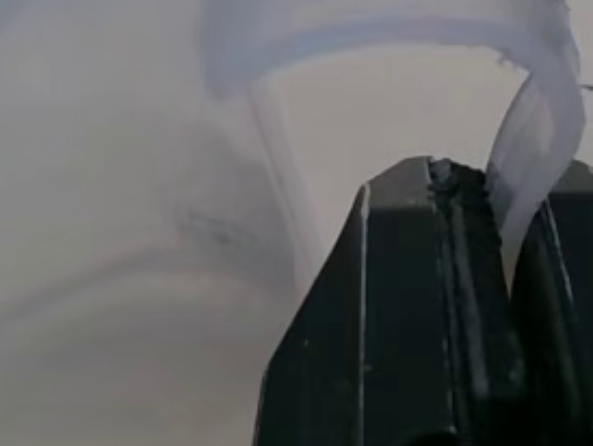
Q: How far away from the viewer does the surface at (401, 237) sit? (Unit: centimeters) Round it.
A: 7 cm
Q: How far back from the lens is the surface at (475, 176)? (Unit: centimeters) Round it.
A: 8 cm
Q: How far back from the lens is the surface at (301, 386)? (Unit: centimeters) Round it.
A: 6 cm
